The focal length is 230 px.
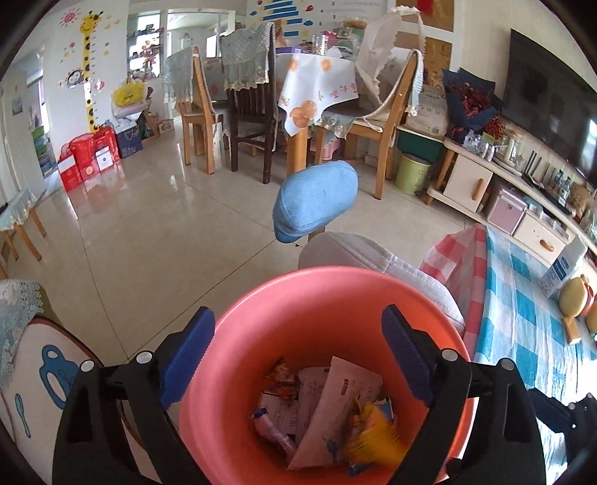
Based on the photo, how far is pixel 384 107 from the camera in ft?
3.091

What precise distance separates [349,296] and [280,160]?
146.2cm

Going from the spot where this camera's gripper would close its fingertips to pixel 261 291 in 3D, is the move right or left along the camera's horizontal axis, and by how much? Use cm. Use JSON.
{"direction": "left", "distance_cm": 3.1}

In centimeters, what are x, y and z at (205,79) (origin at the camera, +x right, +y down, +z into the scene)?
(-55.7, -98.7, 100.5)

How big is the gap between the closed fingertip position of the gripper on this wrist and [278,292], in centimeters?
5.9

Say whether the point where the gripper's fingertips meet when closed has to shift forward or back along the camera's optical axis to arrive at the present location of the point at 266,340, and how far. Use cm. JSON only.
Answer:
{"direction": "forward", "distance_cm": 7.3}

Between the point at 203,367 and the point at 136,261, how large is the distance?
0.993m

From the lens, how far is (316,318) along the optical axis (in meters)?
0.219

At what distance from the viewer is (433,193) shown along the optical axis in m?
1.225

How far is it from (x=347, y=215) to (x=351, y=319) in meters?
0.994

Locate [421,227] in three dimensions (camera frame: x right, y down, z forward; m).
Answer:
(0.668, -0.109, 1.135)

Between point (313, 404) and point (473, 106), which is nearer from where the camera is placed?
point (313, 404)

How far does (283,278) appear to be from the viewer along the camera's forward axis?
0.185 meters

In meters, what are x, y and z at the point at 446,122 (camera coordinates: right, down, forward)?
(0.888, -0.757, 1.033)

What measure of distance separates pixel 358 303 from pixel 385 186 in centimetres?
140.6

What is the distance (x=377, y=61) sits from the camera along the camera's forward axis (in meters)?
0.767

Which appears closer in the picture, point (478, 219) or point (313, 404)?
point (313, 404)

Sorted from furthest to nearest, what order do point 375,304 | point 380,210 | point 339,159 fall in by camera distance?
point 339,159, point 380,210, point 375,304

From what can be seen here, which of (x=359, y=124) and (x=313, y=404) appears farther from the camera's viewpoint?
(x=359, y=124)

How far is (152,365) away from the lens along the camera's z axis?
6.0cm

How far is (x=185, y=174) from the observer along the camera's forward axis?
1.464 metres

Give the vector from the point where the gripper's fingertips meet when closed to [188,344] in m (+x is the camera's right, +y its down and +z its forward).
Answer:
(-0.045, 0.005, -0.051)

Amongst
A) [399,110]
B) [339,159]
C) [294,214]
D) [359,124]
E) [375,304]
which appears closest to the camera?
[375,304]

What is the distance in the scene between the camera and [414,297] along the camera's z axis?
0.581 ft

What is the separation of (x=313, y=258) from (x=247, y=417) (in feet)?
0.746

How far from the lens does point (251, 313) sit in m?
0.177

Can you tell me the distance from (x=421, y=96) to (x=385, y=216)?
0.847 metres
